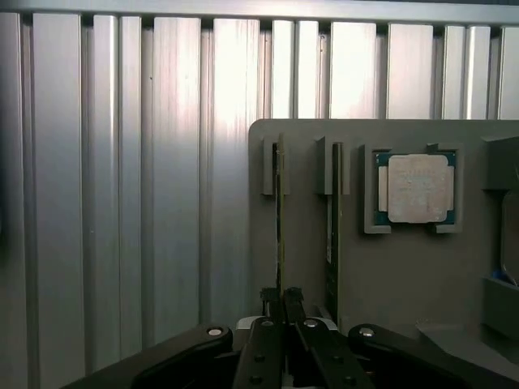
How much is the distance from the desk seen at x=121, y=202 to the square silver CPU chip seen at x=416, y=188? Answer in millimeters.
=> It's about 194 mm.
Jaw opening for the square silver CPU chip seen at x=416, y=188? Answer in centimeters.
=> Something like 4.2 cm.
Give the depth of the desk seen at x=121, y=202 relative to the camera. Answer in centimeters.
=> Approximately 21.8 cm.
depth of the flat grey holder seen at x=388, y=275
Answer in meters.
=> The camera is 0.215 m from the flat grey holder seen at x=388, y=275.
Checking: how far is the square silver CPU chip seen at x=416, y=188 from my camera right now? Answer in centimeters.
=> Looks like 19.9 cm.
